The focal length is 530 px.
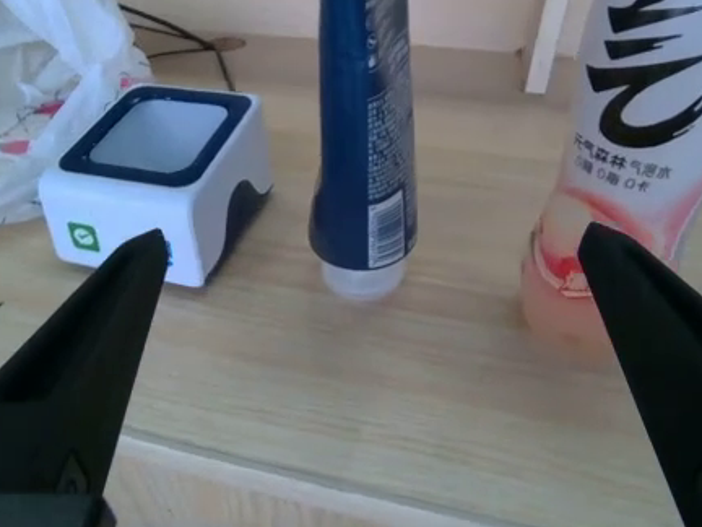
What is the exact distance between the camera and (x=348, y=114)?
0.680 ft

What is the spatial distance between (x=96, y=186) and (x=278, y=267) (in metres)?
0.107

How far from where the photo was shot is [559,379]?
9.96 inches

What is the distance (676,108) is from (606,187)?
0.123ft

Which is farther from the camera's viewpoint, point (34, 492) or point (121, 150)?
point (121, 150)

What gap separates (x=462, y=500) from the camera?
0.212 metres

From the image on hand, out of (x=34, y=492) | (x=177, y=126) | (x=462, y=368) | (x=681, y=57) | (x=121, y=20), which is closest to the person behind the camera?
(x=34, y=492)

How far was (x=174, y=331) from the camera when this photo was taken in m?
0.280

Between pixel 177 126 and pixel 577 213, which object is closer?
pixel 577 213

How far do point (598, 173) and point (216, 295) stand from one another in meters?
0.199

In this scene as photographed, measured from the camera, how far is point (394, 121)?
22.1 centimetres

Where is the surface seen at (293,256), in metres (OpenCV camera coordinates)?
(-0.035, -0.004, 0.322)

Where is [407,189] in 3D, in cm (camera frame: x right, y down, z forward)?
(2.6, -3.4, 25.1)

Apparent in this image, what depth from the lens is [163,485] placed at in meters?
0.256

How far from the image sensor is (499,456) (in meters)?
0.225

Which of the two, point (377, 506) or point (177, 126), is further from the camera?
point (177, 126)

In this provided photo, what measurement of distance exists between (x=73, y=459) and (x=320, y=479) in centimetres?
16.0

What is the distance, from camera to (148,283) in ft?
0.354

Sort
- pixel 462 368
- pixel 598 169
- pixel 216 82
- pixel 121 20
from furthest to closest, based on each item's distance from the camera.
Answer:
pixel 216 82 → pixel 121 20 → pixel 462 368 → pixel 598 169

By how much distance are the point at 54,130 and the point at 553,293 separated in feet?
1.146

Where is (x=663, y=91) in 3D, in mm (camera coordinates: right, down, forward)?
(100, -55, 174)

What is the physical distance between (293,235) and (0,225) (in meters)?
0.194

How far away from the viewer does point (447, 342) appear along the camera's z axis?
27.1 cm
